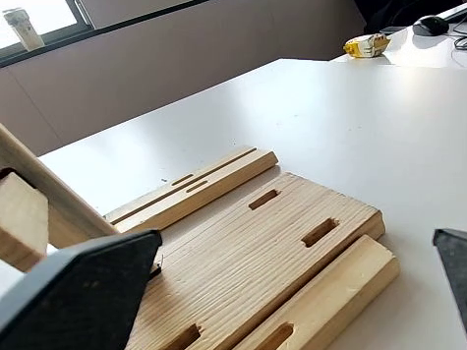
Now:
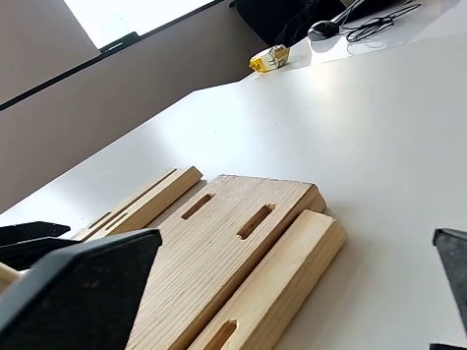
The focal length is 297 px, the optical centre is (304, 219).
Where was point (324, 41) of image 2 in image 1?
[428, 38]
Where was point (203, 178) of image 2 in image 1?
[278, 164]
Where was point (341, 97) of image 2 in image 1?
[432, 116]
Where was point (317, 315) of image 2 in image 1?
[362, 343]
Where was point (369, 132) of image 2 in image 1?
[452, 167]
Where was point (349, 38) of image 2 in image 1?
[457, 44]
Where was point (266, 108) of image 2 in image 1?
[351, 103]
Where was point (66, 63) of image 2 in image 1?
[169, 0]
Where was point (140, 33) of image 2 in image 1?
out of view
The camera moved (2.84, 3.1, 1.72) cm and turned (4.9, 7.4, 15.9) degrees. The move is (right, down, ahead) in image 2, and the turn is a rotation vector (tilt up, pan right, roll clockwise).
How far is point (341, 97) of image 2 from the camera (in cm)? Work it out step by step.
Same point in image 1: (432, 116)
Lens distortion: small
Without the rotation = (432, 116) rotated by (-4.9, -7.4, -15.9) degrees = (359, 123)
Parallax in y = 123 − 97 = 26 px
Pixels from centre = 123 − 219 = -96 px
Depth = (focal length × move down − pixels from centre × move ahead) ÷ parallax = (297 × 3.1 − (-96) × 1.72) ÷ 26 = (920.7 − (-165.12)) ÷ 26 = 1085.82 ÷ 26 = 41.8 cm
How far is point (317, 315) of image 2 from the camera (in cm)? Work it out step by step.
Same point in image 1: (362, 343)
Lens distortion: small
Without the rotation = (362, 343) rotated by (-4.9, -7.4, -15.9) degrees = (360, 354)
Parallax in x = 360 − 317 = 43 px
Pixels from centre = 360 − 304 = 56 px
Depth = (focal length × move right − pixels from centre × move ahead) ÷ parallax = (297 × 2.84 − 56 × 1.72) ÷ 43 = (843.48 − 96.32) ÷ 43 = 747.16 ÷ 43 = 17.4 cm
